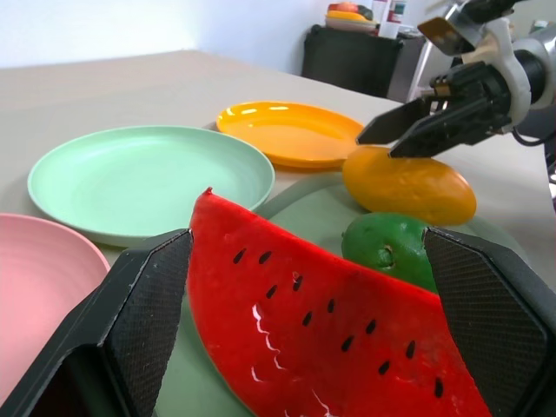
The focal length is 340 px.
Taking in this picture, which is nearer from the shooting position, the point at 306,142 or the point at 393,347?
the point at 393,347

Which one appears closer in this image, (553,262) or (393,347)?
(393,347)

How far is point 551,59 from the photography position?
10.06 inches

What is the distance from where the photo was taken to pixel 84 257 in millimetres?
192

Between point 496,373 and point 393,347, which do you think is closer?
point 496,373

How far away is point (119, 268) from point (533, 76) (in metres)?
0.313

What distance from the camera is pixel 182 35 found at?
86.5 cm

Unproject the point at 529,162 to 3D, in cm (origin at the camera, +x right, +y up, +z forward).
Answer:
(35.0, 6.7, 46.9)

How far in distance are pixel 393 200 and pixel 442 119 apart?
0.069m

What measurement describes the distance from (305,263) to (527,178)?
1.387ft

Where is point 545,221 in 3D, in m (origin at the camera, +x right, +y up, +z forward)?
(0.257, -0.011, 0.325)

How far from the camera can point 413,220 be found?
0.675 ft

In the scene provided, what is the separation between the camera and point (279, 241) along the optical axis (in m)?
0.135

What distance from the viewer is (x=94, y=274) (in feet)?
0.611

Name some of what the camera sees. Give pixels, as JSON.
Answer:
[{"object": "dark cabinet", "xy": [360, 61]}]

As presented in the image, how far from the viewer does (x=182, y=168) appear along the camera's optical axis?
334 mm

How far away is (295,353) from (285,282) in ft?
0.088

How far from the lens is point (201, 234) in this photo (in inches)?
5.99
